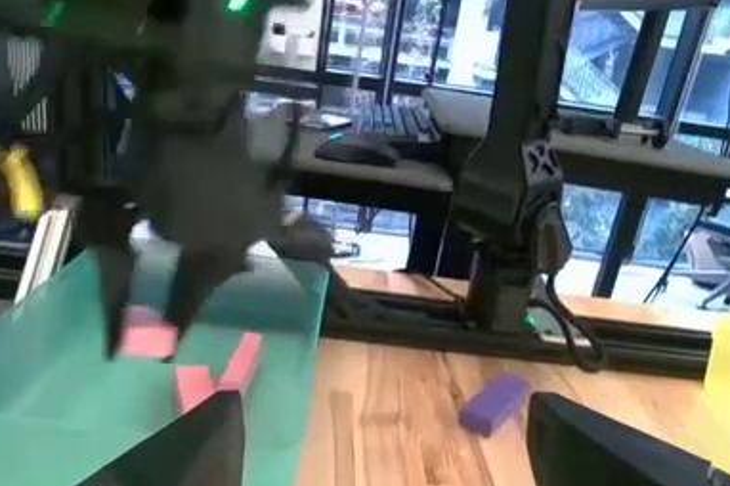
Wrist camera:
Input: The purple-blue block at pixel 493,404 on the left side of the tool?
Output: Nope.
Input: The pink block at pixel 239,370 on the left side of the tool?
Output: Yep.
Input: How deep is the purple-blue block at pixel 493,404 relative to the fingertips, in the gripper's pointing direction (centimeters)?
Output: ~30.6cm.
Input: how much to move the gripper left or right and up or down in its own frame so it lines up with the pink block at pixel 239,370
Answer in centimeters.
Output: Left: 8.5cm, then down: 13.5cm.
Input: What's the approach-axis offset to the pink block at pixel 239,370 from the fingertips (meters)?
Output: ~0.293m.
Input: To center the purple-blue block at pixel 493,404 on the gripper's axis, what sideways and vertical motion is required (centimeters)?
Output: Right: 9.7cm, then down: 16.8cm.
